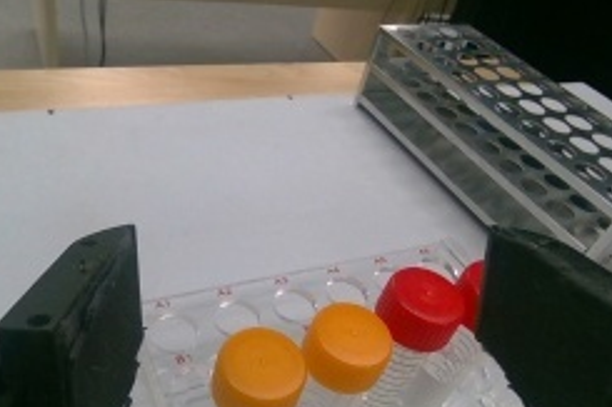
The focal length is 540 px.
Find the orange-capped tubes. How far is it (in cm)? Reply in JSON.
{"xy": [263, 375], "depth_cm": 11.9}
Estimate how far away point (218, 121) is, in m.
0.422
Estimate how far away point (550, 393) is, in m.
0.084
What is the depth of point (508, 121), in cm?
34.9
